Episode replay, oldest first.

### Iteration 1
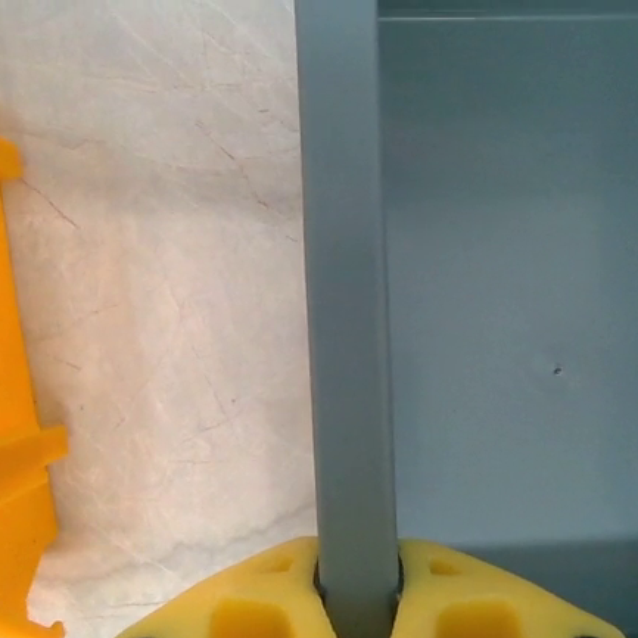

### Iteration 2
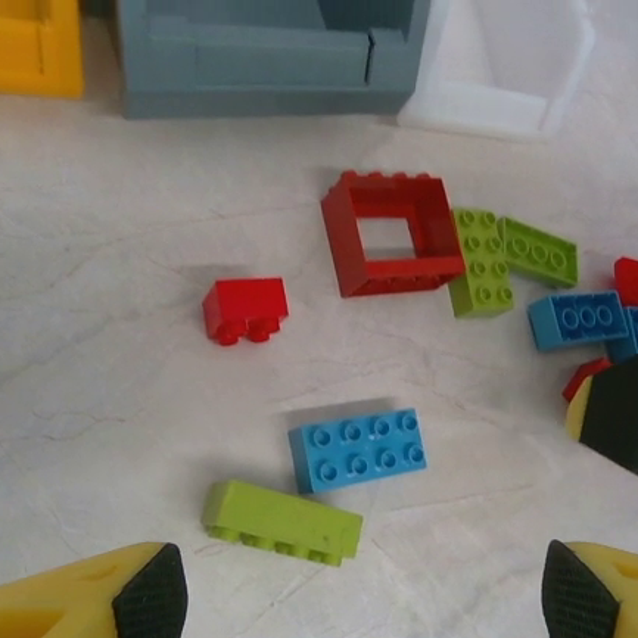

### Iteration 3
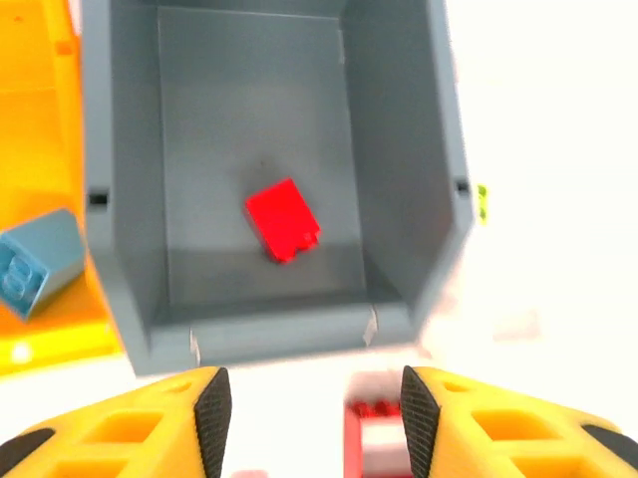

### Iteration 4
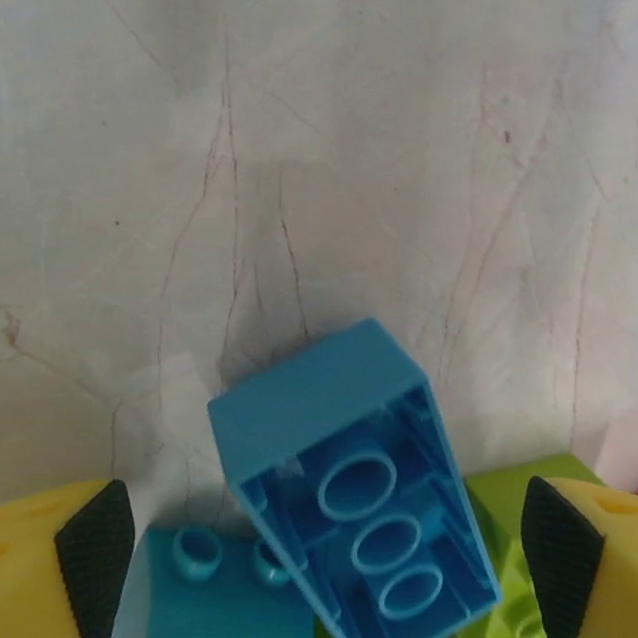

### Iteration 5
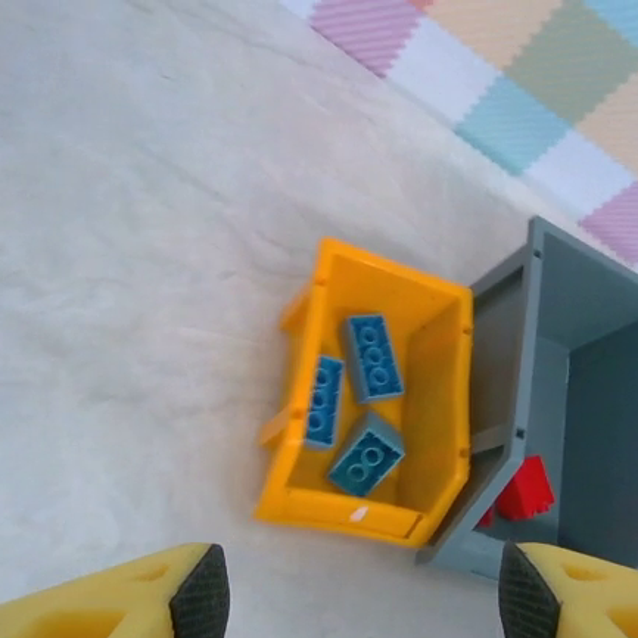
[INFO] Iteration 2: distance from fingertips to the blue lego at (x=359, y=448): 18.7 centimeters
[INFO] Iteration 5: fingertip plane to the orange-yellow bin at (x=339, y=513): 21.4 centimeters
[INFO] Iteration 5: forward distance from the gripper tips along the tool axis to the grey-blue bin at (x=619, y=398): 34.2 centimeters
